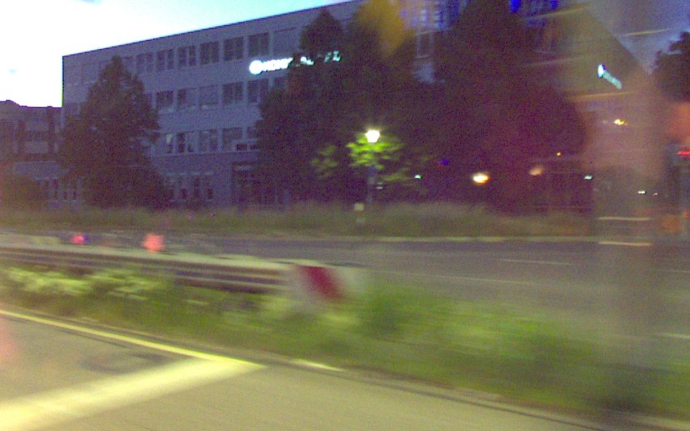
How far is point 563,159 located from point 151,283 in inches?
1419

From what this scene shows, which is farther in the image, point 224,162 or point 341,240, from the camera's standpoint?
point 224,162

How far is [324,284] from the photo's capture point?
7.55 metres

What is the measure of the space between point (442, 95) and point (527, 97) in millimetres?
4184

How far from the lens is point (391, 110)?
125 ft

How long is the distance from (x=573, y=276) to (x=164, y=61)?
54.3 m

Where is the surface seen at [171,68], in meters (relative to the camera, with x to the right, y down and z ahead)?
(-17.27, -14.17, 68.96)

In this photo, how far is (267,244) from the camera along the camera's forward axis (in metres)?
21.9

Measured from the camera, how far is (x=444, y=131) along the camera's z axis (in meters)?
34.4

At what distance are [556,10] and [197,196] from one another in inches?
1771

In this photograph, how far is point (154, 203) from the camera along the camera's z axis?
166 feet

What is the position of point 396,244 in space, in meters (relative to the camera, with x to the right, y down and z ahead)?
(1.45, 0.82, 21.25)

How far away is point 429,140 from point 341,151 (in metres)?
4.29

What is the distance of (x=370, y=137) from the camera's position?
109 ft

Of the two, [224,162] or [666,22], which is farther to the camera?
[224,162]

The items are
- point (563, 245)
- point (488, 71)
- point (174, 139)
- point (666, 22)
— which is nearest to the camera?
point (666, 22)

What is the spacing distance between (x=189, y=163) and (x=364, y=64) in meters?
22.0

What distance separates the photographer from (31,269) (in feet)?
33.3

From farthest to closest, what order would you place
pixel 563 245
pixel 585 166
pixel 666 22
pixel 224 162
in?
pixel 224 162
pixel 585 166
pixel 563 245
pixel 666 22

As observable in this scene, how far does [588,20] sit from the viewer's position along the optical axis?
5584mm

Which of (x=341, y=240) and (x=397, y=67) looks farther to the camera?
(x=397, y=67)

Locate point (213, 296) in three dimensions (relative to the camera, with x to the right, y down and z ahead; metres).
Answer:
(-1.84, 1.10, 9.86)

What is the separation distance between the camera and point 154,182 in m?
47.9
